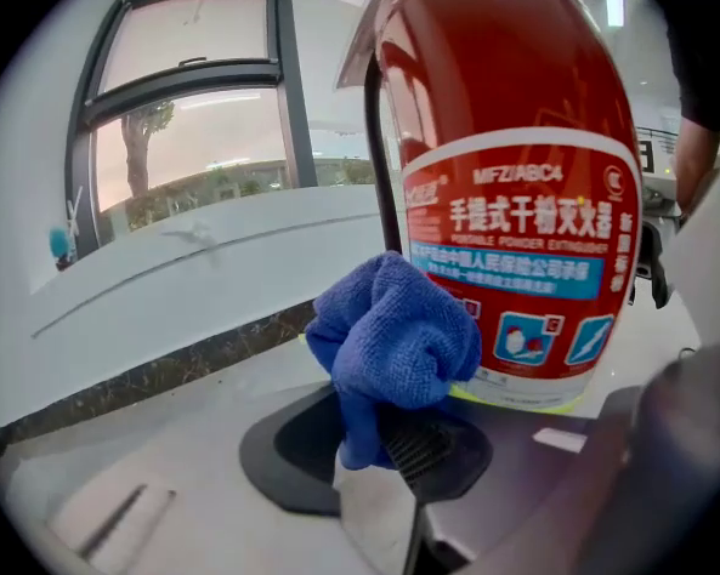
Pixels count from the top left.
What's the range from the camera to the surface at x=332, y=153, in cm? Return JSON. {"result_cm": 78}
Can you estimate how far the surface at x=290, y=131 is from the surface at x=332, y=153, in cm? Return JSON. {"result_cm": 25}
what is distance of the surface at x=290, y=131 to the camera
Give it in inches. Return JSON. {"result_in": 22}
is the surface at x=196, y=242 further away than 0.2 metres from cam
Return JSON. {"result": true}
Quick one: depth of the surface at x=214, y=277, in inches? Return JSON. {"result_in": 14}
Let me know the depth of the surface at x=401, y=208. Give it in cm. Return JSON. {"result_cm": 61}
